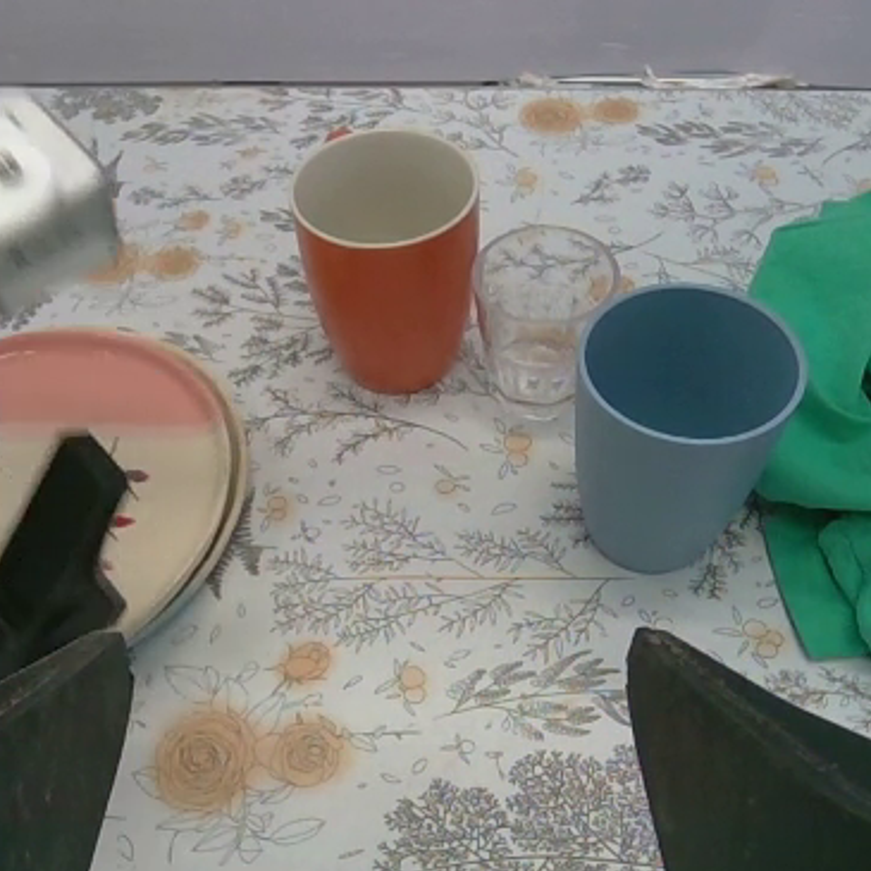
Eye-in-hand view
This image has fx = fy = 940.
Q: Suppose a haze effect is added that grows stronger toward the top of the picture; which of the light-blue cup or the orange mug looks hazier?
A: the orange mug
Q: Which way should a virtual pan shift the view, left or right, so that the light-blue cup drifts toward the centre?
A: right
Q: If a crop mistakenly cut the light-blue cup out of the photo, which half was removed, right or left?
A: right
